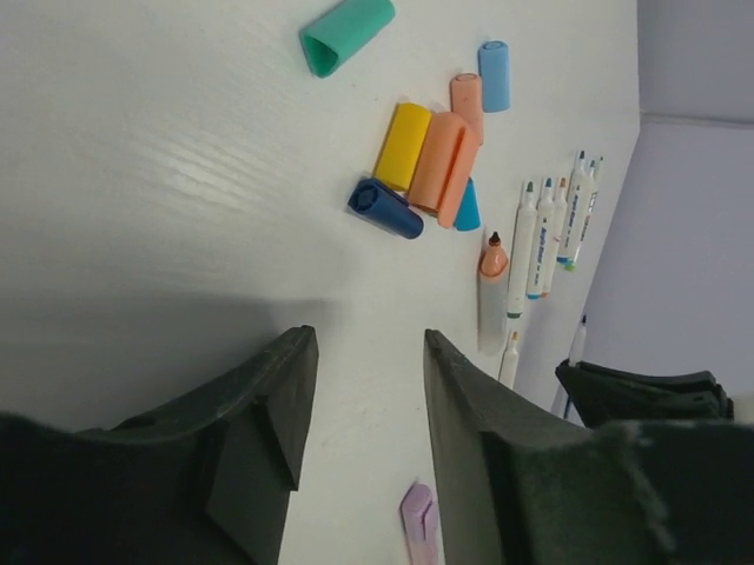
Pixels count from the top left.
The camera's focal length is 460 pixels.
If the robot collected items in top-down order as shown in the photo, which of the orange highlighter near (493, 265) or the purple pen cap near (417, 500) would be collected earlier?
the orange highlighter
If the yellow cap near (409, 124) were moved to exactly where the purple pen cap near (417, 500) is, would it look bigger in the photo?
no
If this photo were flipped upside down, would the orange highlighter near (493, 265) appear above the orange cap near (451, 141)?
yes
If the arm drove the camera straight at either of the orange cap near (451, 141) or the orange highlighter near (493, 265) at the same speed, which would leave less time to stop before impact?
the orange cap
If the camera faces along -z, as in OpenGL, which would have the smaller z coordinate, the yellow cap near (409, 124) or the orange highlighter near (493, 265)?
the orange highlighter
